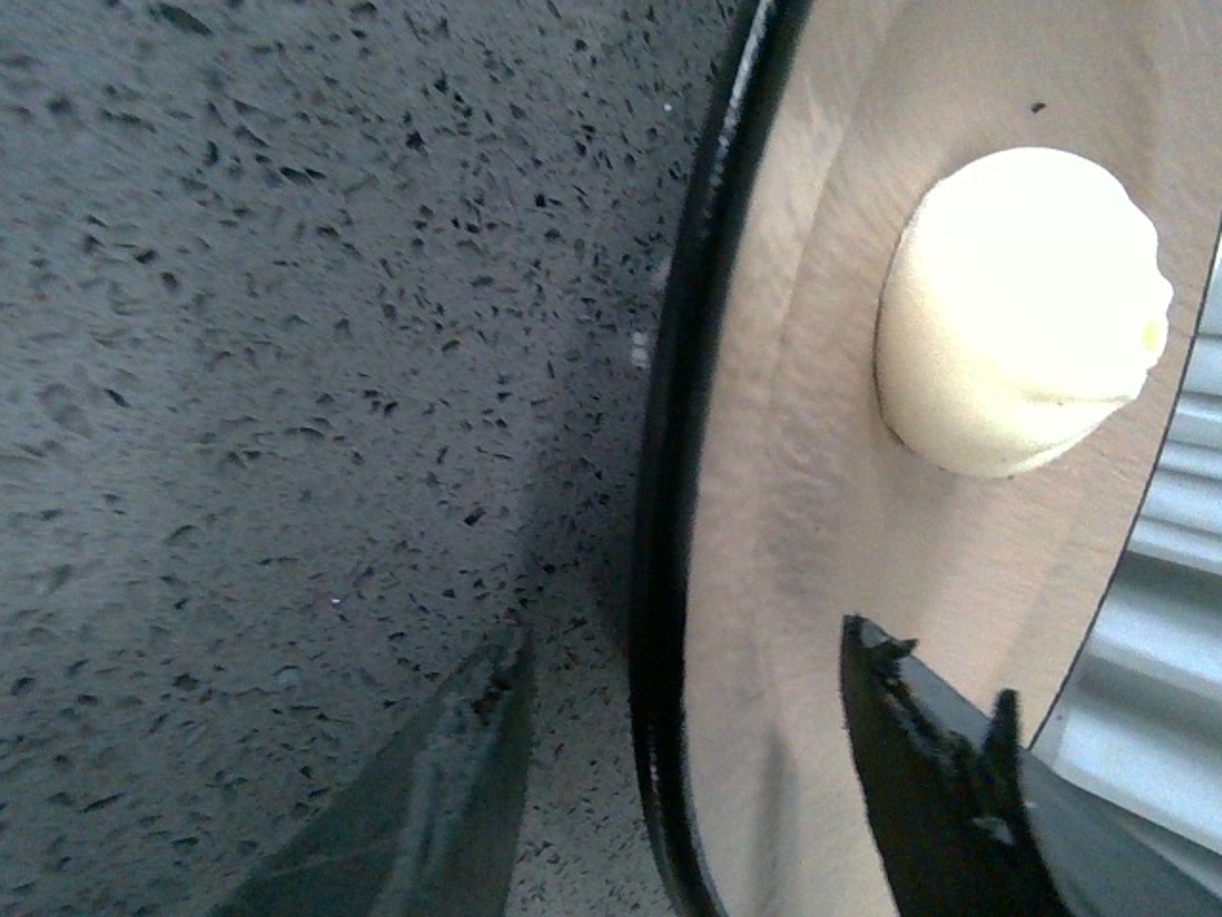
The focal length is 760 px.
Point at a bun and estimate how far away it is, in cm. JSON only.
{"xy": [1024, 318], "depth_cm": 11.6}
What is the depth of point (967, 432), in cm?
12.7
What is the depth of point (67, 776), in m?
0.079
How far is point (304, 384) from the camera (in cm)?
8.8
